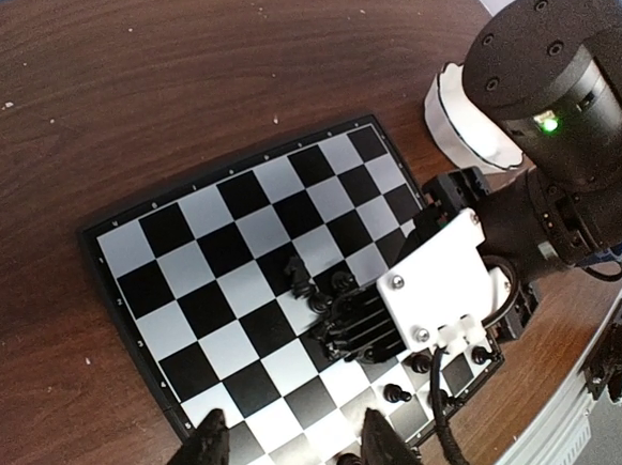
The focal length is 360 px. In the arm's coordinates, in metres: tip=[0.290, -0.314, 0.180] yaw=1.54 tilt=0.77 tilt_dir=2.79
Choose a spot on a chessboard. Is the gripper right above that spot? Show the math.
Chessboard: pixel (188, 262)
Spot straight below the gripper: (231, 379)
Gap right in the picture ≈ -0.033 m
Gap up in the picture ≈ 0.080 m
Picture right, in the arm's axes = (cos(yaw), sin(yaw)) = (cos(1.54), sin(1.54)) = (0.031, 1.000)
Picture up, in the arm's axes = (-sin(yaw), cos(yaw)) = (-1.000, 0.031)
Move = gap right × picture right + gap up × picture up = -0.033 × (0.031, 1.000) + 0.080 × (-1.000, 0.031) = (-0.081, -0.031) m
Target = tip + move = (0.290, -0.314) + (-0.081, -0.031) = (0.209, -0.345) m
Length of the move = √((-0.081)² + (-0.031)²) = 0.087 m
Lined up (within 0.02 m)? 0.087 ≥ 0.02, so no
